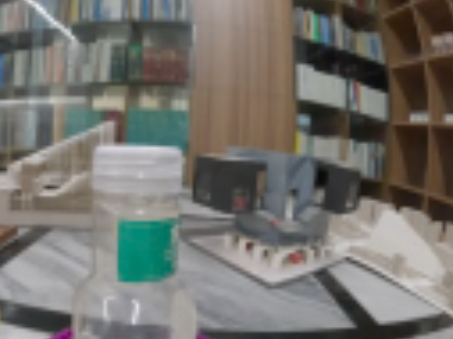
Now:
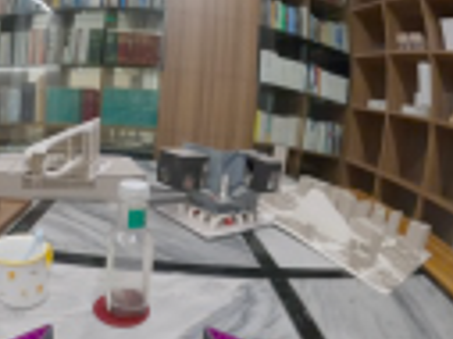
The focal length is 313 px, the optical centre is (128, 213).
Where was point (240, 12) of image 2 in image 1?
[272, 23]
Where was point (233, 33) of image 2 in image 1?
[267, 46]
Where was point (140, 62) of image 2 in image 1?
[168, 79]
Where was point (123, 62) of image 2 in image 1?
[148, 80]
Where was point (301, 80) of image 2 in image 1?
[341, 96]
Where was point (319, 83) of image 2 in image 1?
[358, 99]
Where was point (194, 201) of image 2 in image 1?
[245, 230]
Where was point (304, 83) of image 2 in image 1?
[344, 100]
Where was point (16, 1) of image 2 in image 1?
[31, 18]
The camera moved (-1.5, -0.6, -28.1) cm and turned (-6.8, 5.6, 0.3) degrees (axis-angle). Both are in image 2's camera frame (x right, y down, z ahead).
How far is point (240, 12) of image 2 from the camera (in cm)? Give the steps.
In image 1: (272, 23)
Lens distortion: too large to triangulate
Depth by eye ≈ 196.5 cm
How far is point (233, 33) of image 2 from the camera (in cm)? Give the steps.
In image 1: (267, 46)
Lens distortion: too large to triangulate
Depth by eye ≈ 203.7 cm
